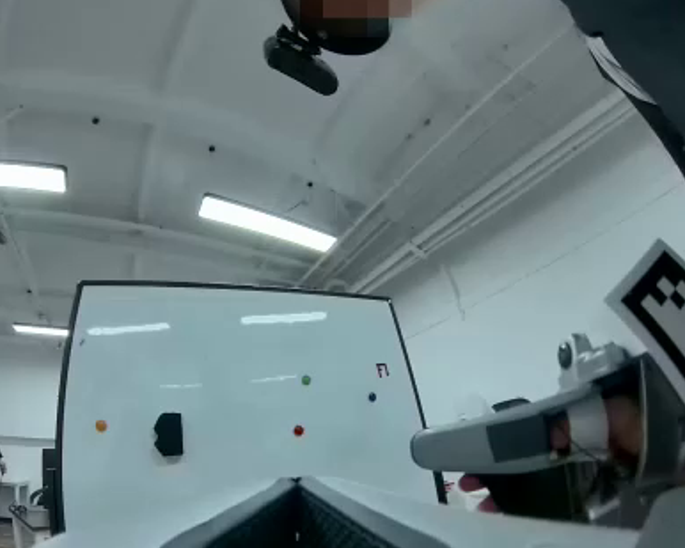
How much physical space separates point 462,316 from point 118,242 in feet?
12.892

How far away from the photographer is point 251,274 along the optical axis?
353.8cm

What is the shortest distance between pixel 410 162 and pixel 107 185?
121.19 inches

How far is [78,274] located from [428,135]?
169.90 inches

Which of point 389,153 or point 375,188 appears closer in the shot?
point 389,153

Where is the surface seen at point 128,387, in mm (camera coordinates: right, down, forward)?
(-556, 278, 512)

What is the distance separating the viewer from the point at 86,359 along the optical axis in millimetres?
488

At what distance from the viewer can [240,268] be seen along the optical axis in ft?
11.199

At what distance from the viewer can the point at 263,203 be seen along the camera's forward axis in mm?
2850

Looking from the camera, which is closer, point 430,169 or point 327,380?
point 327,380

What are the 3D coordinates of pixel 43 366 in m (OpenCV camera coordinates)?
(-3.861, 0.985, 1.999)

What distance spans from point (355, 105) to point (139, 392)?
2.584 meters

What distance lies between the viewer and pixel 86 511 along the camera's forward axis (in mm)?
274

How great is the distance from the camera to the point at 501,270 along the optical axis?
9.180 feet

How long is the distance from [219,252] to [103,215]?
4.617 feet

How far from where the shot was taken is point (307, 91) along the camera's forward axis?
81.89 inches

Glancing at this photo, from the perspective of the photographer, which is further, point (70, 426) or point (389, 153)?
point (389, 153)

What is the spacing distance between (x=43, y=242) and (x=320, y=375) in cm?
344.3

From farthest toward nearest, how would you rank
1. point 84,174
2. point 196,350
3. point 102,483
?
point 84,174
point 196,350
point 102,483

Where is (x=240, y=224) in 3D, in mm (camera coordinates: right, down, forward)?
(-811, -431, 2106)

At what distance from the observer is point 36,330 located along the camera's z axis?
1810 mm

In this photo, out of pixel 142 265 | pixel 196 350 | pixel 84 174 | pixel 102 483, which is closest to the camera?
pixel 102 483

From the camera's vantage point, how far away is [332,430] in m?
0.730
